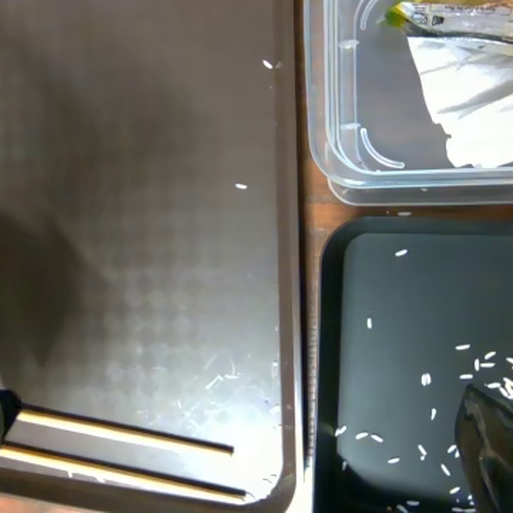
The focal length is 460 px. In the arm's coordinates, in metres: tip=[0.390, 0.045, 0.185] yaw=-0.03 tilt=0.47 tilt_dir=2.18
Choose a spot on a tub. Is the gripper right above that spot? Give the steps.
Tub: at (342, 163)
Where the gripper would land: (316, 297)
Offset right in the image ≈ 0.014 m
Offset up in the image ≈ 0.078 m
Image right, in the arm's axes = (cos(yaw), sin(yaw)) = (cos(-0.03), sin(-0.03)) = (1.000, -0.030)
Image up, in the arm's axes = (-sin(yaw), cos(yaw)) = (0.030, 1.000)
Move = offset right × image right + offset up × image up = 0.014 × (1.000, -0.030) + 0.078 × (0.030, 1.000) = (0.016, 0.078) m
Goal = tip + move = (0.390, 0.045) + (0.016, 0.078) = (0.406, 0.123) m
Length of the move = √(0.016² + 0.078²) = 0.080 m
Lined up (within 0.02 m)? 0.080 ≥ 0.02, so no
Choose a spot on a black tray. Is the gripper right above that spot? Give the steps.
Black tray: at (396, 285)
Where the gripper would land: (316, 297)
Offset right in the image ≈ 0.045 m
Offset up in the image ≈ 0.008 m
Image right, in the arm's axes = (cos(yaw), sin(yaw)) = (cos(-0.03), sin(-0.03)) = (1.000, -0.030)
Image up, in the arm's axes = (-sin(yaw), cos(yaw)) = (0.030, 1.000)
Move = offset right × image right + offset up × image up = 0.045 × (1.000, -0.030) + 0.008 × (0.030, 1.000) = (0.045, 0.007) m
Goal = tip + move = (0.390, 0.045) + (0.045, 0.007) = (0.435, 0.052) m
Length of the move = √(0.045² + 0.007²) = 0.046 m
Lined up (within 0.02 m)? 0.046 ≥ 0.02, so no
